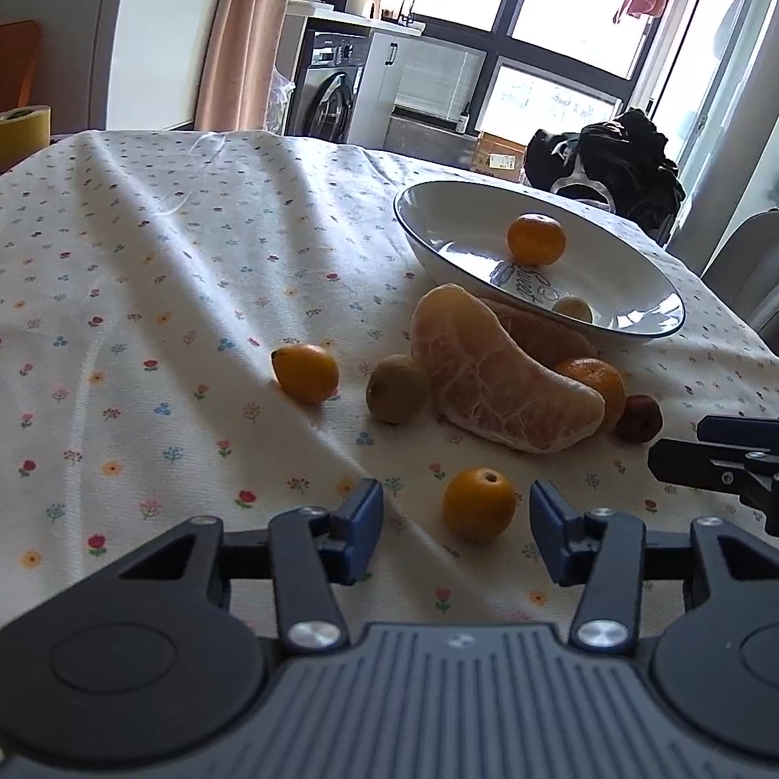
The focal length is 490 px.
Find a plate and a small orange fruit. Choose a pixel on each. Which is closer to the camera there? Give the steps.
Plate: at (455, 223), depth ≈ 35.5 cm
Small orange fruit: at (480, 498), depth ≈ 16.5 cm
Compare the depths: 16.5 < 35.5
Closer: small orange fruit
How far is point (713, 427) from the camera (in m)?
0.208
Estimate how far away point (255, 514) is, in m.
0.152
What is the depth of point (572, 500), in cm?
20.0
